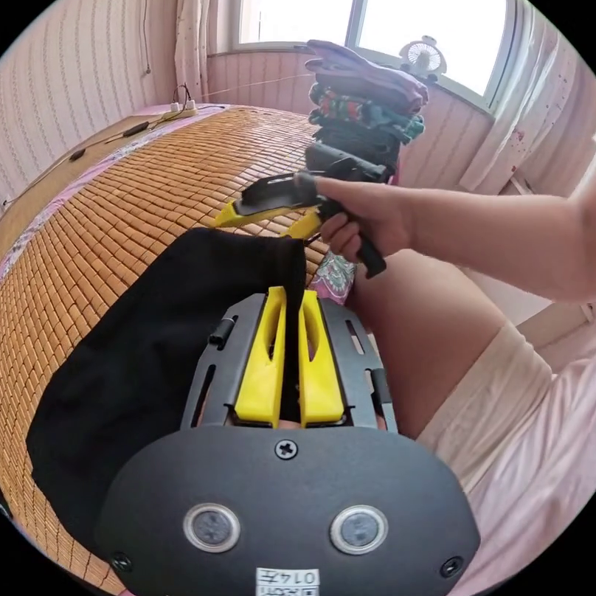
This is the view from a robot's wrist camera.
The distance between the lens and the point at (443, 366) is 8.3 in.
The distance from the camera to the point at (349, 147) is 22.9 in.
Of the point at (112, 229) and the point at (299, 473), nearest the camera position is the point at (299, 473).
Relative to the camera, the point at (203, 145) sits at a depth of 25.5 in.
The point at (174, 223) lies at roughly 16.5 in from the camera.
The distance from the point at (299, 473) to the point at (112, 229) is 25.6 in.
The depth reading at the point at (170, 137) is 27.5 in.
